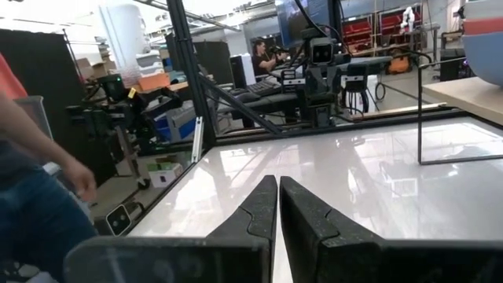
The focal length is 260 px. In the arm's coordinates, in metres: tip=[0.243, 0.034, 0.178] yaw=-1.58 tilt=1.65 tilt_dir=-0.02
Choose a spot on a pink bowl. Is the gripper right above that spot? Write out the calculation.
Pink bowl: at (482, 26)
Where the gripper would land: below the image
Error right in the image ≈ 0.263 m
Error up in the image ≈ 0.220 m
Image right, in the arm's axes = (cos(yaw), sin(yaw)) = (cos(-1.58), sin(-1.58)) = (-0.009, -1.000)
Image up, in the arm's axes = (-sin(yaw), cos(yaw)) = (1.000, -0.009)
Move = error right * image right + error up * image up = 0.263 * (-0.009, -1.000) + 0.220 * (1.000, -0.009) = (0.218, -0.265) m
Target = tip + move = (0.243, 0.034) + (0.218, -0.265) = (0.461, -0.231) m
Distance to move = sqrt(0.218^2 + (-0.265)^2) = 0.343 m
Lined up (within 0.02 m)? 0.343 >= 0.02, so no
